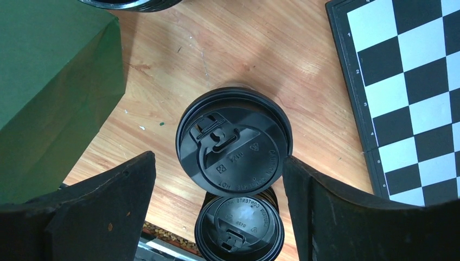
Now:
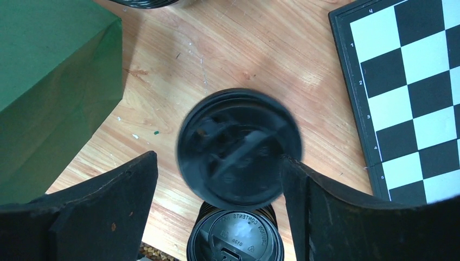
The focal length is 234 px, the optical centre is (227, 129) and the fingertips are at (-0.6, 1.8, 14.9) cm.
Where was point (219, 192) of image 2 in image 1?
[218, 182]
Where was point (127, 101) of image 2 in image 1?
[133, 94]
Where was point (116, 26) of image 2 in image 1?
[114, 25]
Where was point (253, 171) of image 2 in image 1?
[247, 162]
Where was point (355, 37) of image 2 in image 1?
[351, 26]
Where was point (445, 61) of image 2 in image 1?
[441, 48]
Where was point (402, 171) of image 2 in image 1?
[398, 155]
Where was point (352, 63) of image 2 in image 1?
[349, 53]
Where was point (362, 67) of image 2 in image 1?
[359, 56]
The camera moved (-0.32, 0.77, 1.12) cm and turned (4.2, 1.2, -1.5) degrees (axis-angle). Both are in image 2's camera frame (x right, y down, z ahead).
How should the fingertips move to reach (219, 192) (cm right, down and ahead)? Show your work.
In image 1: (218, 182)
Lens distortion: small
With the camera's turn undone = (218, 182) rotated by (-4.2, -1.2, 1.5) degrees = (211, 200)
Parallax in x = 211 − 219 = -8 px, too small to triangulate
Depth by eye ≈ 14.2 cm
Right of the camera = (x − centre x) × depth ÷ focal length = (219 − 227) × 14.2 ÷ 234 = -0.5 cm
Down from the camera = (y − centre y) × depth ÷ focal length = (192 − 129) × 14.2 ÷ 234 = 3.8 cm
Offset = (right, down, depth) − fingertips = (-0.5, 3.8, 14.2) − (-0.6, 1.8, 14.9) = (0.1, 2.0, -0.7) cm
Between the fingers? yes
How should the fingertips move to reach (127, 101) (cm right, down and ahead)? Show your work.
In image 1: (133, 94)
Lens distortion: small
With the camera's turn undone = (133, 94) rotated by (-4.2, -1.2, 1.5) degrees = (129, 109)
Parallax in y = 109 − 101 = 8 px, too small to triangulate
Depth by eye ≈ 25.2 cm
Right of the camera = (x − centre x) × depth ÷ focal length = (127 − 227) × 25.2 ÷ 234 = -10.8 cm
Down from the camera = (y − centre y) × depth ÷ focal length = (101 − 129) × 25.2 ÷ 234 = -3.0 cm
Offset = (right, down, depth) − fingertips = (-10.8, -3.0, 25.2) − (-0.6, 1.8, 14.9) = (-10.2, -4.8, 10.3) cm
Between the fingers? no
